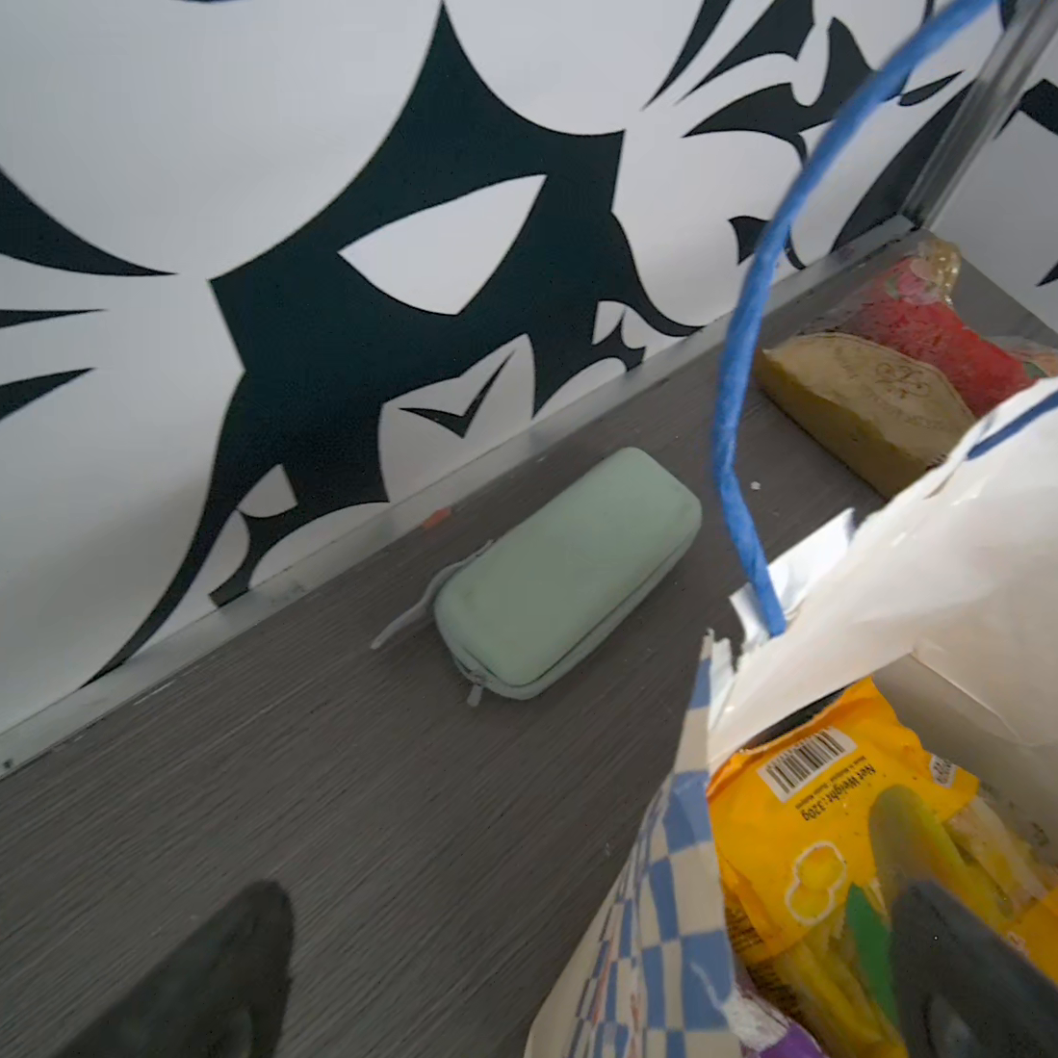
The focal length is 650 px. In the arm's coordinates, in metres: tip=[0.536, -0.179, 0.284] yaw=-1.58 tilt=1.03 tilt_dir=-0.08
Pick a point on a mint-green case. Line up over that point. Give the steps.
Mint-green case: pixel (526, 611)
Spot straight below the gripper: (511, 966)
Error right in the picture ~ -0.001 m
Error up in the picture ~ 0.159 m
Picture right, in the arm's axes = (cos(yaw), sin(yaw)) = (cos(-1.58), sin(-1.58)) = (-0.009, -1.000)
Picture up, in the arm's axes = (-sin(yaw), cos(yaw)) = (1.000, -0.009)
Move = error right * picture right + error up * picture up = -0.001 * (-0.009, -1.000) + 0.159 * (1.000, -0.009) = (0.159, 0.000) m
New position = tip + move = (0.536, -0.179) + (0.159, 0.000) = (0.695, -0.179) m
Length of the move = sqrt(0.159**2 + 0.000**2) = 0.159 m
Lined up before moving (within 0.02 m)? 0.159 >= 0.02, so no
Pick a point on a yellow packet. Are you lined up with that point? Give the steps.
Yellow packet: pixel (795, 791)
Spot straight below the gripper: (511, 966)
Error right in the picture ~ 0.133 m
Error up in the picture ~ 0.068 m
Picture right, in the arm's axes = (cos(yaw), sin(yaw)) = (cos(-1.58), sin(-1.58)) = (-0.009, -1.000)
Picture up, in the arm's axes = (-sin(yaw), cos(yaw)) = (1.000, -0.009)
Move = error right * picture right + error up * picture up = 0.133 * (-0.009, -1.000) + 0.068 * (1.000, -0.009) = (0.067, -0.134) m
New position = tip + move = (0.536, -0.179) + (0.067, -0.134) = (0.603, -0.313) m
Length of the move = sqrt(0.067**2 + (-0.134)**2) = 0.150 m
Lined up (within 0.02 m)? 0.150 >= 0.02, so no
